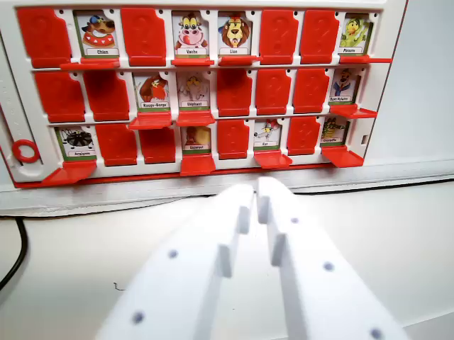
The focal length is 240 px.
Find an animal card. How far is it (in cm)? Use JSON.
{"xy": [267, 132], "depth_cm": 21.9}
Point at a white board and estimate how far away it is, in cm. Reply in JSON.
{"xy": [237, 162], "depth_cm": 22.4}
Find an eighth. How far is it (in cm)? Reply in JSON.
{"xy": [342, 156], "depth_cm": 22.3}
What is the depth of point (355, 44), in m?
0.199
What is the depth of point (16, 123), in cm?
18.5
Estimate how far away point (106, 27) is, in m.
0.169
